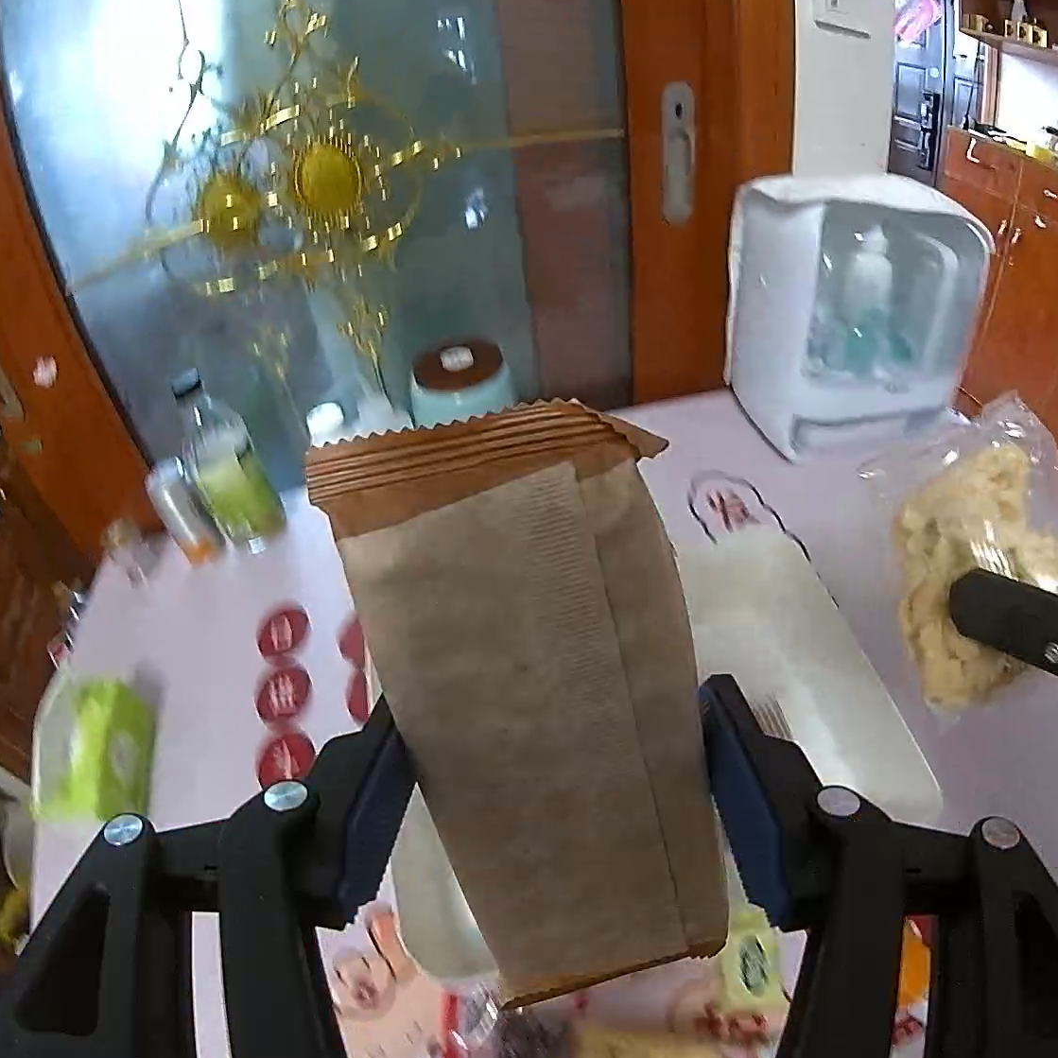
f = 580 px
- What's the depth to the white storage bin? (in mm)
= 406
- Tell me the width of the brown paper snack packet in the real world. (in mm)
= 51
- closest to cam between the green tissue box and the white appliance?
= green tissue box
